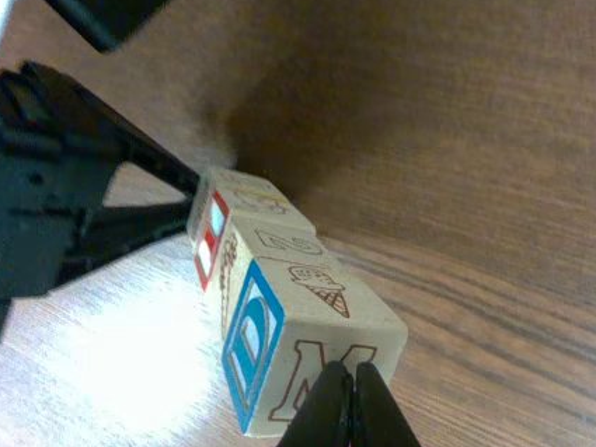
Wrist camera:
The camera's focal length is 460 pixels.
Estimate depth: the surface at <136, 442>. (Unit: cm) about 26.3 cm
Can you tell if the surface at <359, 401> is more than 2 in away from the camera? yes
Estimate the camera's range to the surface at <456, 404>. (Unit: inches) about 6.8 in
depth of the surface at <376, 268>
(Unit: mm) about 184 mm
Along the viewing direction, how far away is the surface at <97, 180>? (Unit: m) about 0.129 m
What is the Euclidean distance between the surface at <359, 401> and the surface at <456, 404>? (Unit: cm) about 11.9 cm
